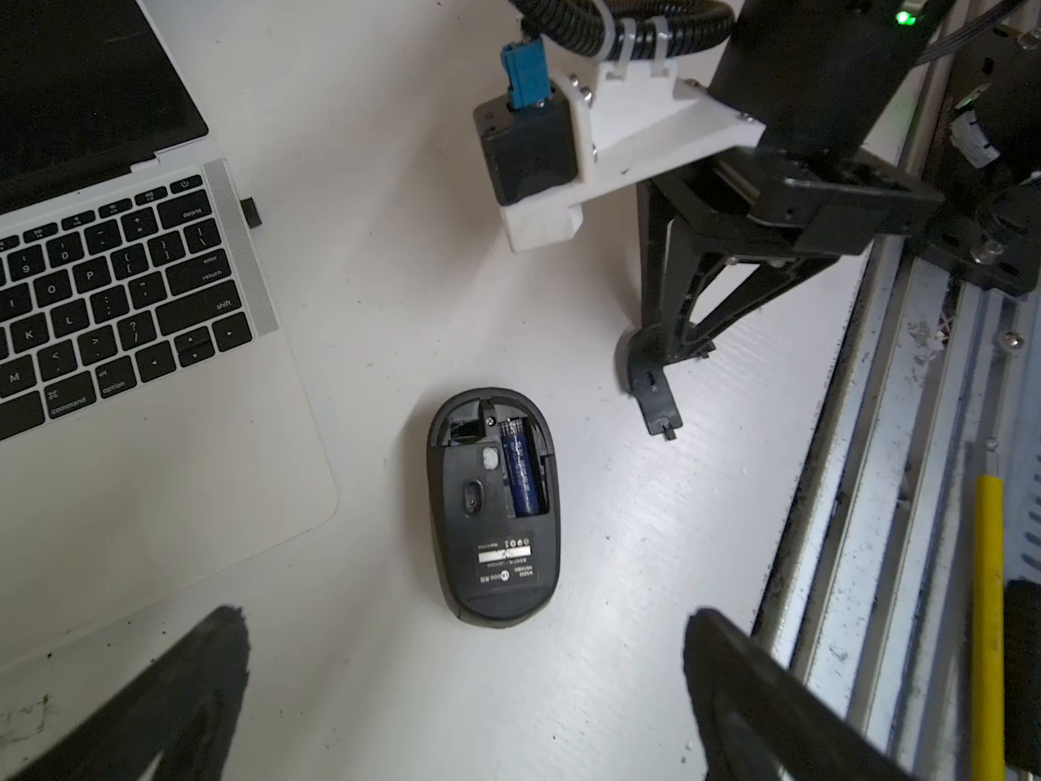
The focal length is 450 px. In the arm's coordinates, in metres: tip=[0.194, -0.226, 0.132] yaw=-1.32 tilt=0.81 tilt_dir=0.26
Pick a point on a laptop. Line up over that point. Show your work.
Laptop: at (75, 449)
Spot straight below the gripper: (470, 588)
Gap right in the image: about -0.188 m
Gap up in the image: about 0.055 m
Image right, in the arm's axes = (cos(yaw), sin(yaw)) = (cos(-1.32), sin(-1.32)) = (0.248, -0.969)
Image up, in the arm's axes = (-sin(yaw), cos(yaw)) = (0.969, 0.248)
Move = gap right * image right + gap up * image up = -0.188 * (0.248, -0.969) + 0.055 * (0.969, 0.248) = (0.007, 0.196) m
Target = tip + move = (0.194, -0.226) + (0.007, 0.196) = (0.201, -0.030) m
Distance to move = sqrt(0.007^2 + 0.196^2) = 0.196 m
Lined up already (within 0.02 m)? 0.196 >= 0.02, so no
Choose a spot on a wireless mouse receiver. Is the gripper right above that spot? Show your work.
Wireless mouse receiver: at (491, 452)
Spot straight below the gripper: (470, 588)
Gap right in the image: about 0.009 m
Gap up in the image: about 0.050 m
Image right, in the arm's axes = (cos(yaw), sin(yaw)) = (cos(-1.32), sin(-1.32)) = (0.248, -0.969)
Image up, in the arm's axes = (-sin(yaw), cos(yaw)) = (0.969, 0.248)
Move = gap right * image right + gap up * image up = 0.009 * (0.248, -0.969) + 0.050 * (0.969, 0.248) = (0.051, 0.004) m
Target = tip + move = (0.194, -0.226) + (0.051, 0.004) = (0.245, -0.222) m
Distance to move = sqrt(0.051^2 + 0.004^2) = 0.051 m
Lined up (within 0.02 m)? 0.051 >= 0.02, so no
